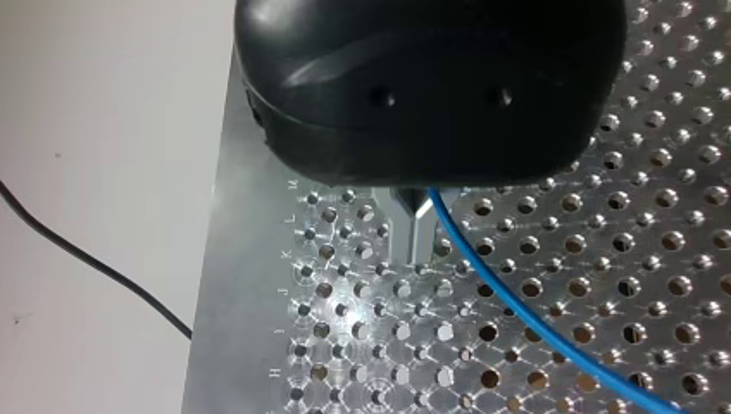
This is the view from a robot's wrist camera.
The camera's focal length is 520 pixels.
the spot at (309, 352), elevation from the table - 0.0 in
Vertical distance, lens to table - 9.9 in
